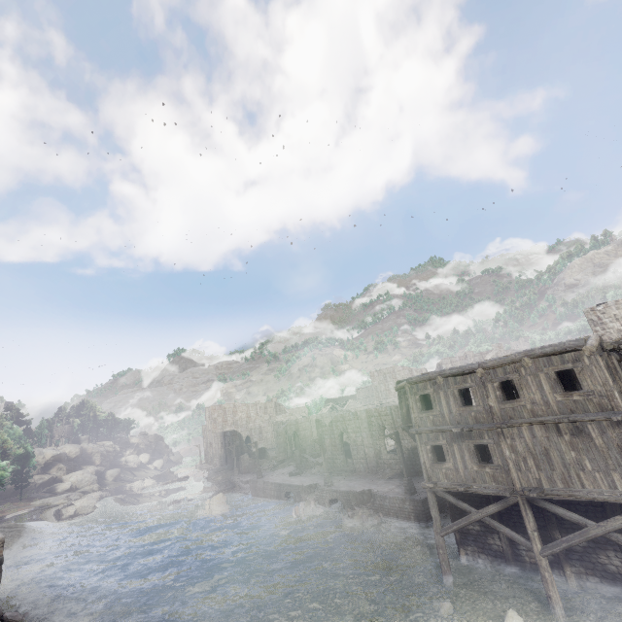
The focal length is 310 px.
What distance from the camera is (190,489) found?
188ft

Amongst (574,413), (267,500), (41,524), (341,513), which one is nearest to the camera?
(574,413)

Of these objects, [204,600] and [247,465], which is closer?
[204,600]

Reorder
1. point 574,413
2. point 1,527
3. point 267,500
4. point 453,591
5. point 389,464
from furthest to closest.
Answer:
point 1,527
point 267,500
point 389,464
point 453,591
point 574,413

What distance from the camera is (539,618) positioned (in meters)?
12.8

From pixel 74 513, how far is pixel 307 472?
4416cm

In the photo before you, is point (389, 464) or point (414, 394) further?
point (389, 464)

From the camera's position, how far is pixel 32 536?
37281mm

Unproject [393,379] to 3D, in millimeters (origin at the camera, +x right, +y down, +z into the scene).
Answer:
(14771, 12324, 55938)

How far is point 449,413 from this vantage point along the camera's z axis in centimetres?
1686

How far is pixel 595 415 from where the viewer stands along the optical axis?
40.4 ft

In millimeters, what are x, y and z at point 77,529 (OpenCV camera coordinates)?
(-30086, 28084, 40031)

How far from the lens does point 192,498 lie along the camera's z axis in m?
48.9

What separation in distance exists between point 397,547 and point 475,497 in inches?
282

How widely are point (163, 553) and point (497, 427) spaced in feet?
101

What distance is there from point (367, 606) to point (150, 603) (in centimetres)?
1445

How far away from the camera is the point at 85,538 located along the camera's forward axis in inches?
1412

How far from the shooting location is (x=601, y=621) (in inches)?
472

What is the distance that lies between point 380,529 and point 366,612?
895 cm

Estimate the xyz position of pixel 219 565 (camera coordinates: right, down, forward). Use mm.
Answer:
(-7009, 19395, 23734)

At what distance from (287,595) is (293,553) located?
526 centimetres

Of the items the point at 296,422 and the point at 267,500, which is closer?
the point at 267,500

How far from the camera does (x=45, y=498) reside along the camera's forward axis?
64.3 metres
